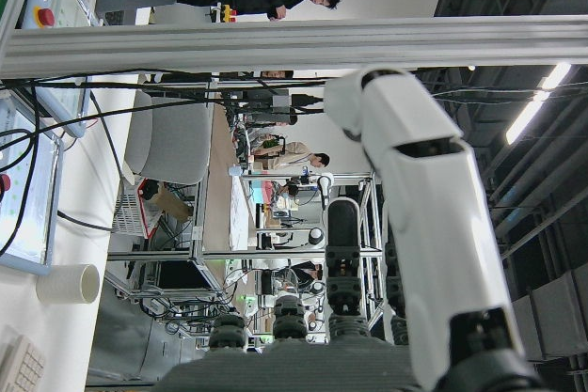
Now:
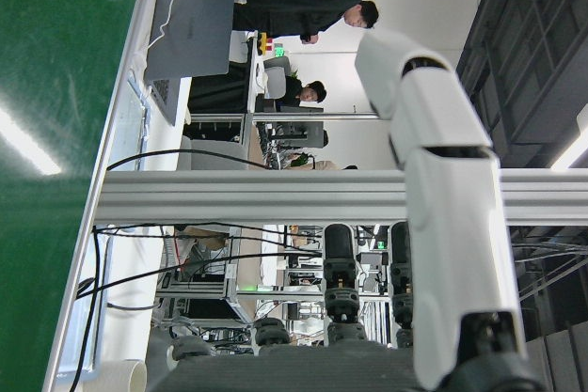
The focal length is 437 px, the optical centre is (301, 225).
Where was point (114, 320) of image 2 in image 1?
[68, 234]
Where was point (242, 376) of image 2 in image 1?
on the gripper
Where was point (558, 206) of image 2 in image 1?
[441, 46]
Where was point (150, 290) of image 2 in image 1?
[107, 218]
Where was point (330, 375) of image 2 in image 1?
on the gripper
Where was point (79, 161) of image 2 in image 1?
out of view
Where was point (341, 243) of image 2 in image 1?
moved
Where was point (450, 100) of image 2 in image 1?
moved
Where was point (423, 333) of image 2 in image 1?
on the gripper
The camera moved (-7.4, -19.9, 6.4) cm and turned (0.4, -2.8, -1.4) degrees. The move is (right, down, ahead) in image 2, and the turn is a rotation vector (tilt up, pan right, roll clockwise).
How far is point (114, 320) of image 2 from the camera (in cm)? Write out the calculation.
Same point in image 1: (68, 234)
Lens distortion: small
With the camera's turn undone = (68, 234) rotated by (-0.4, 2.8, 1.4) degrees = (95, 231)
Parallax in y = 231 - 320 = -89 px
Pixels from centre = 231 - 225 = 6 px
Depth = (focal length * move down - pixels from centre * move ahead) / parallax = (437 * (-19.9) - 6 * 6.4) / (-89) = (-8696.3 - 38.4) / (-89) = -8734.7 / (-89) = 98.1 cm
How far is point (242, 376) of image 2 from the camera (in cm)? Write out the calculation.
Same point in image 1: it moves with the camera, so can't triangulate
Depth ≈ 10.9 cm
